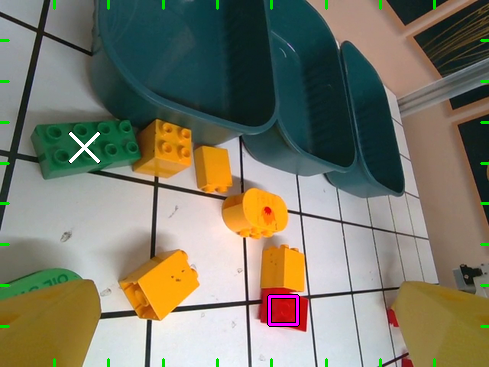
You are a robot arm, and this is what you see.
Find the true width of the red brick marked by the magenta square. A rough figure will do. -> Approximately 34 mm
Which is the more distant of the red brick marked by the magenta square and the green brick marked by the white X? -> The red brick
